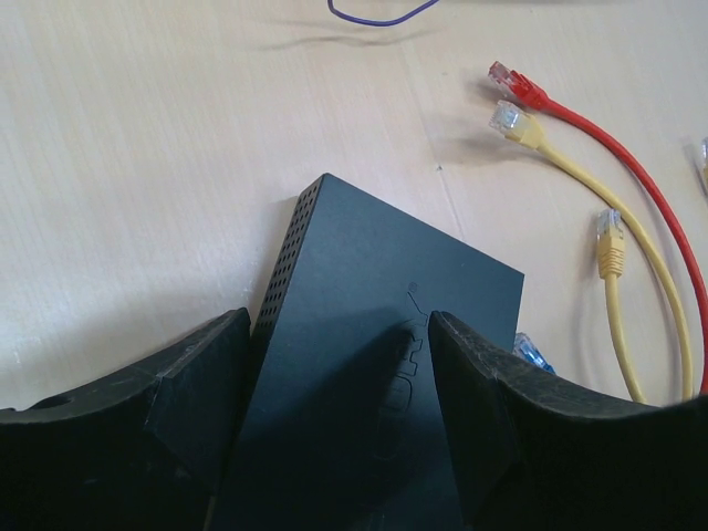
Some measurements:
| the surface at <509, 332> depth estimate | 17 cm |
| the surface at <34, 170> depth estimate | 13 cm |
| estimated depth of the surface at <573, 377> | 23 cm |
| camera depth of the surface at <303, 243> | 14 cm |
